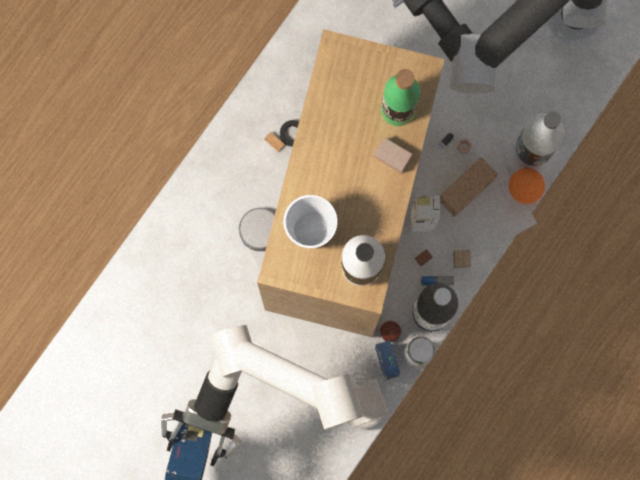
Q1. Check: the cup seen at (310, 221) nearer than 21 feet to camera?
A1. yes

Q2. What's the camera's distance to the box seen at (387, 360)?
A2. approximately 10.7 feet

Q3. Okay, point (279, 307) versus point (40, 170): which one's closer to the camera?
A3. point (279, 307)

Q4. How far is the bottle seen at (435, 307) from me, looking through this camera?
A4. approximately 10.3 feet

